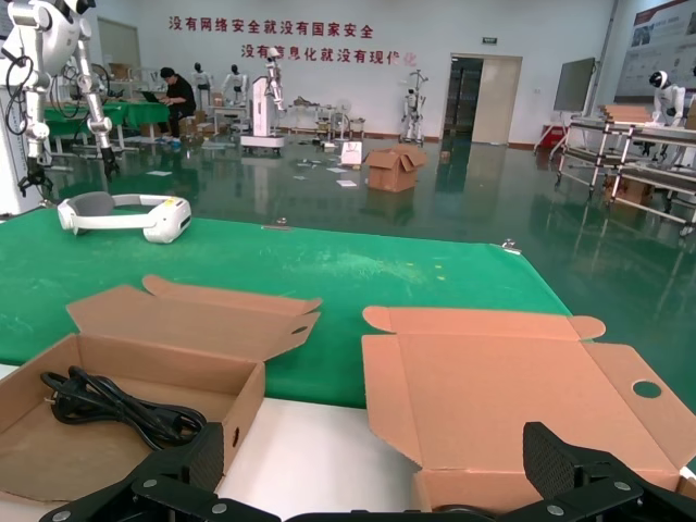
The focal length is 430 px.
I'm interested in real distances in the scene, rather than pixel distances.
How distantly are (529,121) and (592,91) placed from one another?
83.9cm

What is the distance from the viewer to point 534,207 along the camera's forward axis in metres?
4.17

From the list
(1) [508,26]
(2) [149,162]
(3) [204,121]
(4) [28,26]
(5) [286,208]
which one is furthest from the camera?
(3) [204,121]

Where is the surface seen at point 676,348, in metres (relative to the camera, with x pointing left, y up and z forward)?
(-1.631, -0.427, 2.101)

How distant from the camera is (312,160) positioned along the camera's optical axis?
5.57 m

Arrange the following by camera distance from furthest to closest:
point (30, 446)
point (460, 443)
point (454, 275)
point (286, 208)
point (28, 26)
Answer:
point (286, 208) > point (28, 26) > point (454, 275) > point (30, 446) > point (460, 443)

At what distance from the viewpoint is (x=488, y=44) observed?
19.154ft

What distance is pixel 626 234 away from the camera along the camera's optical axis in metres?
3.59

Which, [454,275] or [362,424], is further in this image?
[454,275]

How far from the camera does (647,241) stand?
136.76 inches

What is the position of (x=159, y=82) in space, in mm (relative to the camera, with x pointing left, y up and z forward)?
(2916, 2767, 6460)

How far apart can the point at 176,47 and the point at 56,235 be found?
21.435 feet

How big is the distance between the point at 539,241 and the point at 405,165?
1.45 meters

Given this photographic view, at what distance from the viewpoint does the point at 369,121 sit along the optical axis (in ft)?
20.77

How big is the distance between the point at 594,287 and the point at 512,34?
4577 mm

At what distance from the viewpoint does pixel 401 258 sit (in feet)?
2.93

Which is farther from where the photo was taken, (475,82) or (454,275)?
(475,82)

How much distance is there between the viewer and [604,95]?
5.71m

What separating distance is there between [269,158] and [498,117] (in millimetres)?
3328

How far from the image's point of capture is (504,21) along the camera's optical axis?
573.7 cm

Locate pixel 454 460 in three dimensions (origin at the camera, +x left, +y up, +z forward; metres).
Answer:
(-0.089, -0.170, 0.364)

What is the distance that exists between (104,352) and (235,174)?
14.488ft

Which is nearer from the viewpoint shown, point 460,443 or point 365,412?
point 460,443
